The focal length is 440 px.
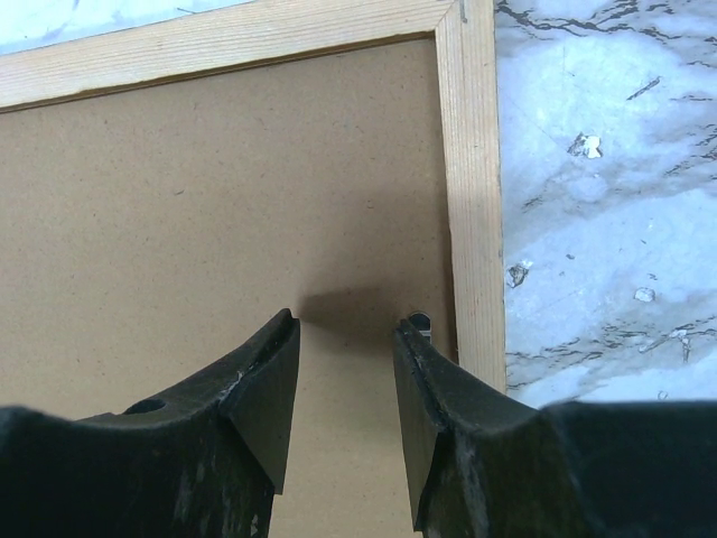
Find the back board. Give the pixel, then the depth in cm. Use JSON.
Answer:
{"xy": [202, 202], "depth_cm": 15.1}

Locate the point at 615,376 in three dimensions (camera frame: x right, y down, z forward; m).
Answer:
(0.090, 0.037, 0.155)

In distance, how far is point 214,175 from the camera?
0.147 meters

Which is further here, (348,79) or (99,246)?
(99,246)

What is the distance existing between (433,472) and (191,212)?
0.123 meters

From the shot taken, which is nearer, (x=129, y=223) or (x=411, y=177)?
(x=411, y=177)

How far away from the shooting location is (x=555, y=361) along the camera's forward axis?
15.7 cm

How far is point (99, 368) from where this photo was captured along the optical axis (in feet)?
0.610

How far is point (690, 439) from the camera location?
31mm

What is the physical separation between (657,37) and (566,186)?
45 millimetres

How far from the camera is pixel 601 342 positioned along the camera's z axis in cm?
15.1

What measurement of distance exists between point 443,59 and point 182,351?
14.1cm

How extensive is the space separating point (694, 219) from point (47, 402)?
0.266m

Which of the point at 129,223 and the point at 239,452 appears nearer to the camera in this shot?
the point at 239,452

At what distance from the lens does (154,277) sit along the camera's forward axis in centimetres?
16.5

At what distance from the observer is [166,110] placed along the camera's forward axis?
0.469ft

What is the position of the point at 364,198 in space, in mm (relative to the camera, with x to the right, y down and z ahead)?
(1, -24, 141)

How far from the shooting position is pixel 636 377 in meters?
0.153
